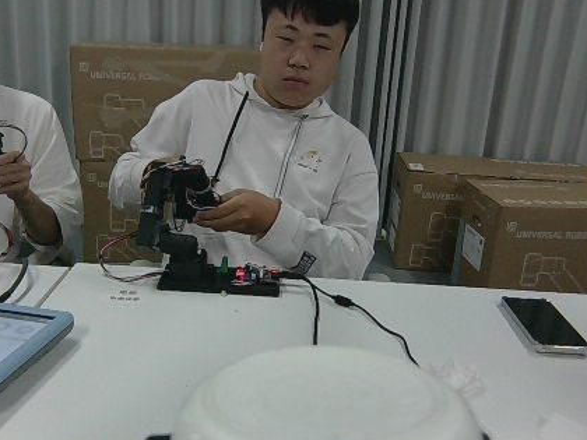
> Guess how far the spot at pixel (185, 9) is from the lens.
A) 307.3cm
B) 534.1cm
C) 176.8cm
A)
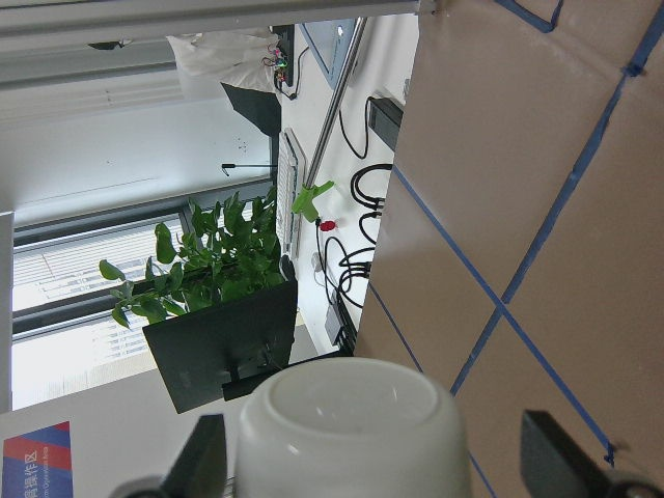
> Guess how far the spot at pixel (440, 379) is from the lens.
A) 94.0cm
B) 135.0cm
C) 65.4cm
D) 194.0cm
C)
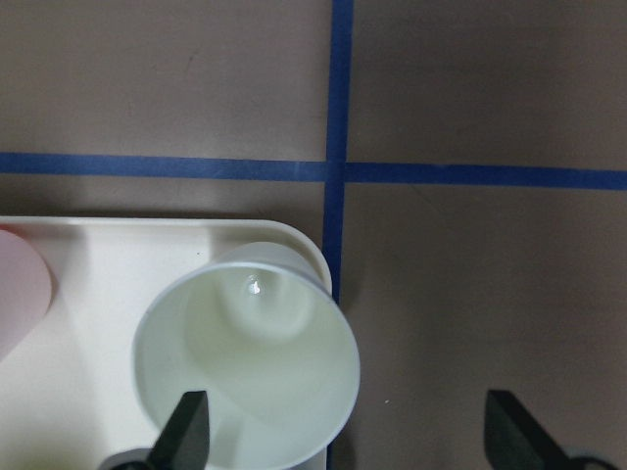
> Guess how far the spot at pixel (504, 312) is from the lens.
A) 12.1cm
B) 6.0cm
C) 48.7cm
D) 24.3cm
D)
